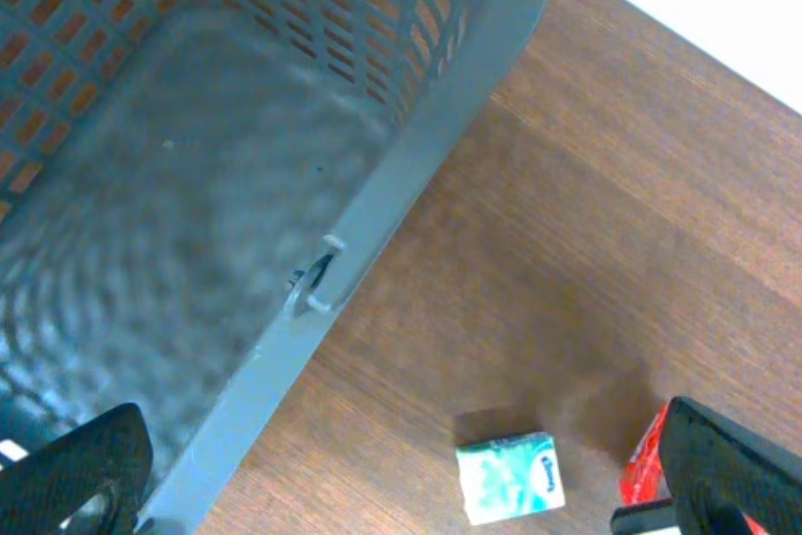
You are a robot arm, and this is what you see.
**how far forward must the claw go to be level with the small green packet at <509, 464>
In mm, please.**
213 millimeters

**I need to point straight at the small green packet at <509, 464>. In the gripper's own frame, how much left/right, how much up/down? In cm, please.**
Right: 7.7 centimeters, down: 25.3 centimeters

